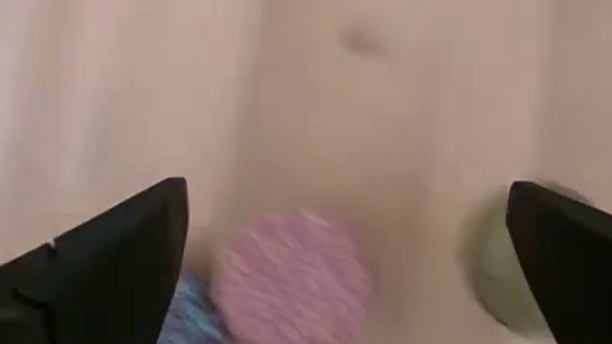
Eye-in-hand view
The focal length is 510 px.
The hand-frame displacement from the fingertips to the pink patterned disc is one inch to the left, three inches down and three inches forward.
